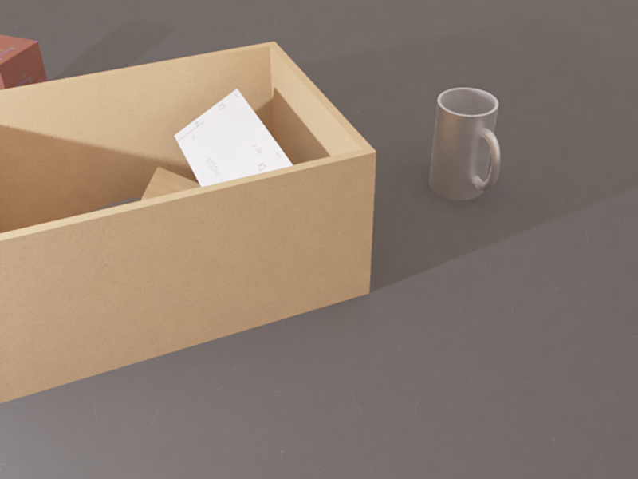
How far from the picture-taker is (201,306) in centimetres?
69.9

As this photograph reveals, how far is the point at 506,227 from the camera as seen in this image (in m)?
0.868

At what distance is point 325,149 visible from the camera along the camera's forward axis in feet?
2.520

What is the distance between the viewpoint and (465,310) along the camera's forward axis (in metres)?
0.759

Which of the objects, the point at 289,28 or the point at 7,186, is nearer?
the point at 7,186

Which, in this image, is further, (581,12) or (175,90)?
(581,12)

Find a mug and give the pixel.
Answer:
[464,144]

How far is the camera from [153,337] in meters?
0.697

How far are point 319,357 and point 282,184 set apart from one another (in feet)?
0.560

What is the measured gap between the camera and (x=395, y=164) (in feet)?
3.194

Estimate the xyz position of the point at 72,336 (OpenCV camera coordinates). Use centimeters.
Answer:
(-21.5, 8.5, 65.9)

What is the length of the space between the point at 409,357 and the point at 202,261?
214 millimetres

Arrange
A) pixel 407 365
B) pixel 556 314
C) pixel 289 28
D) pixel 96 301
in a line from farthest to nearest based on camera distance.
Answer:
pixel 289 28 → pixel 556 314 → pixel 407 365 → pixel 96 301

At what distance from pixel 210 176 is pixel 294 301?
0.496 ft

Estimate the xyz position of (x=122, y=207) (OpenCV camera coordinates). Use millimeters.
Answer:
(-159, -26, 611)

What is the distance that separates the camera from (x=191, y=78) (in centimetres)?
83.9

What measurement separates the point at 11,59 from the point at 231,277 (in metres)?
0.478

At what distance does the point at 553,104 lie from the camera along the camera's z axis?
1097mm
